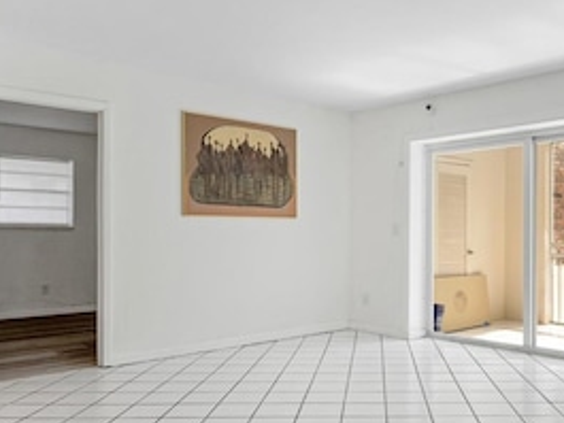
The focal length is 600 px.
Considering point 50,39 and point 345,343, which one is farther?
point 345,343

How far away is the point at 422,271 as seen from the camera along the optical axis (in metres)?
6.46

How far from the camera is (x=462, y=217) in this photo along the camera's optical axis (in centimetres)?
699

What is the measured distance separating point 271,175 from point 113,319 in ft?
7.01

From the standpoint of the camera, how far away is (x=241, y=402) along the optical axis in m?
4.08

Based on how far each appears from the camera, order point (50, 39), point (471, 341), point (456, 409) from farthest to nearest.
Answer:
point (471, 341), point (50, 39), point (456, 409)

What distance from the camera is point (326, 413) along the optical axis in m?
3.73

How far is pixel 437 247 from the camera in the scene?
6805 millimetres

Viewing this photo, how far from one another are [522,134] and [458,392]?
2767 millimetres

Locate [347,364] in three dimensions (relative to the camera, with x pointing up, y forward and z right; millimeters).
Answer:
(-1343, 5150, 612)

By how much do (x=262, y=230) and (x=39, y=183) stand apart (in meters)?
4.11

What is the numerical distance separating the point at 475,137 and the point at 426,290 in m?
1.76

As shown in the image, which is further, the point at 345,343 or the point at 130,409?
the point at 345,343

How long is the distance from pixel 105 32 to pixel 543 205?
4.55 m

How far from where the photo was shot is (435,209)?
6.62m

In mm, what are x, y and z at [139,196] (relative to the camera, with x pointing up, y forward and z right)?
(116, 5620, -1185)

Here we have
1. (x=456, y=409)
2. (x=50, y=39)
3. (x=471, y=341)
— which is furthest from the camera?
(x=471, y=341)

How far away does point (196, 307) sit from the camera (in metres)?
5.92

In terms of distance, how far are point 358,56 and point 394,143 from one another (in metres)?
1.89

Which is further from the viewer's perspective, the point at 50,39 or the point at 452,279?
the point at 452,279

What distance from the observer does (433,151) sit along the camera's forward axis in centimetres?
649

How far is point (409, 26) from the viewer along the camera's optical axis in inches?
162

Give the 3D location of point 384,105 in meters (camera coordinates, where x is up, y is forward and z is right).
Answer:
(1.18, 6.66, 1.19)
